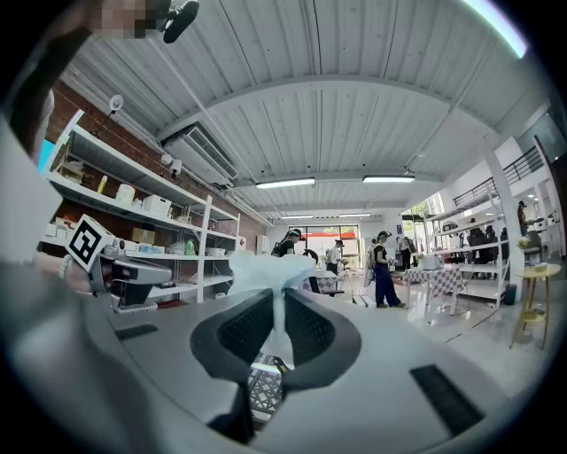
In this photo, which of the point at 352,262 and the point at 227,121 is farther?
the point at 352,262

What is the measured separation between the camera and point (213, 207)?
85.46 inches

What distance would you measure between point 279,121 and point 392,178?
2.30 m

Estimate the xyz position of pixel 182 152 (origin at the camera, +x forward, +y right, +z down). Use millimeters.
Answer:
(1698, -1574, -1138)

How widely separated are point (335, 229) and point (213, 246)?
442.5 centimetres

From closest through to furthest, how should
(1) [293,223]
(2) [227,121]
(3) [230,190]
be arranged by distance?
(2) [227,121]
(3) [230,190]
(1) [293,223]

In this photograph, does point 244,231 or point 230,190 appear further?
point 244,231

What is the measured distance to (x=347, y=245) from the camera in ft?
16.55

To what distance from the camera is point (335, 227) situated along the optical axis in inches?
206.72

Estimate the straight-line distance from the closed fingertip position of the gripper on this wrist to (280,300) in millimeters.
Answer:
12

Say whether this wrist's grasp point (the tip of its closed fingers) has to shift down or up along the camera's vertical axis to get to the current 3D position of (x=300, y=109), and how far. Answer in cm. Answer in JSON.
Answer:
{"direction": "up", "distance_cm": 155.9}

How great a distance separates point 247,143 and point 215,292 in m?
3.12

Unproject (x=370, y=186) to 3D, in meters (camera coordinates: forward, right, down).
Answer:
(3.136, 2.375, -1.012)

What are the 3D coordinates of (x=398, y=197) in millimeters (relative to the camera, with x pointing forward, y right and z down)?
(3439, 3701, -866)

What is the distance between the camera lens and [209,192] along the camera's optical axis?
9.311 feet

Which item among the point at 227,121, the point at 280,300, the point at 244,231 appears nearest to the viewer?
the point at 280,300

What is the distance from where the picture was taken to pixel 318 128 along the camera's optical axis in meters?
1.70

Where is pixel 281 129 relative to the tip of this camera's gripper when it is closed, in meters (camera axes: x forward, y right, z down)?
(1.662, -0.003, -1.489)

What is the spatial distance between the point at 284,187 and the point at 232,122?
2.12 meters

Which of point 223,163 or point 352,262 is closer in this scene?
point 223,163

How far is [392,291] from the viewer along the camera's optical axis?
1.97 m

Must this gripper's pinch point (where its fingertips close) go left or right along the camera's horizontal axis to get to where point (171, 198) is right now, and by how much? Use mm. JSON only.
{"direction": "left", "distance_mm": 1698}

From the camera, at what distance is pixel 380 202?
3.91 metres

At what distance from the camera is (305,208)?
459.7 centimetres

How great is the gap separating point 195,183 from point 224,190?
0.70m

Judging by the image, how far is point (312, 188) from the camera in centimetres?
350.4

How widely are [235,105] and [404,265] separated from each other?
7.03 m
